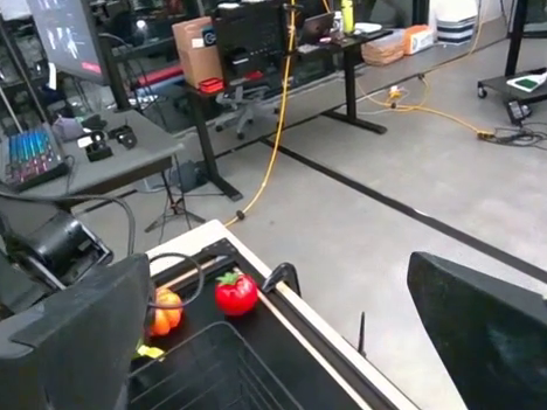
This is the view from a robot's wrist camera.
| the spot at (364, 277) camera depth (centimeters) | 187.0 |
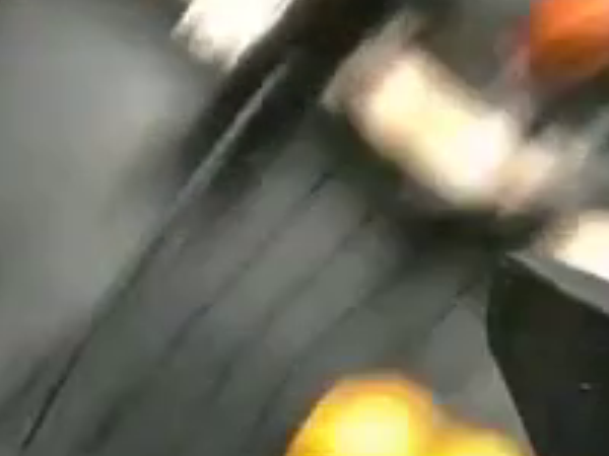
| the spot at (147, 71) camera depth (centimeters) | 65.0 |
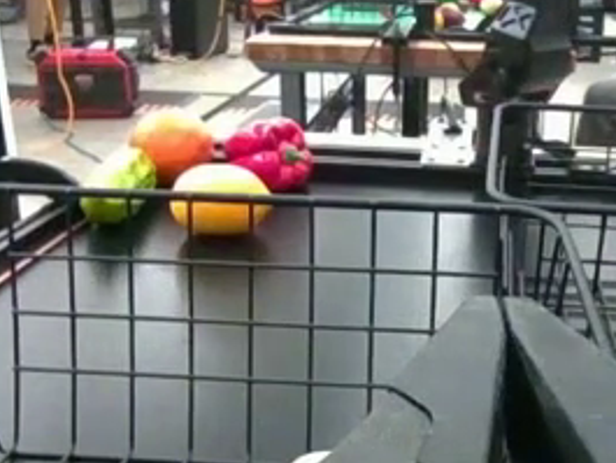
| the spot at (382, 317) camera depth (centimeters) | 49.8 |
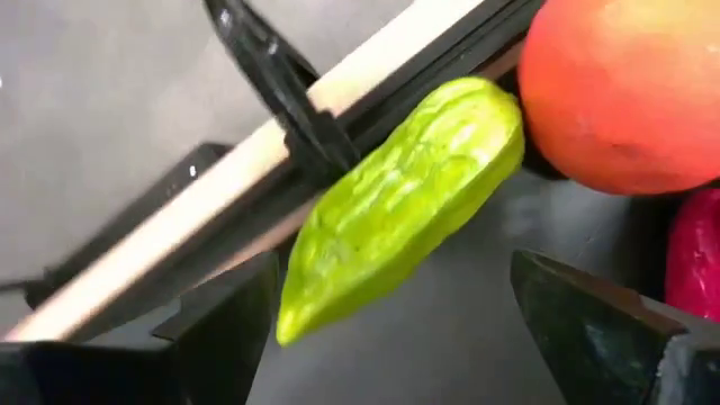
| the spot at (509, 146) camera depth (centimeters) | 12.6 |
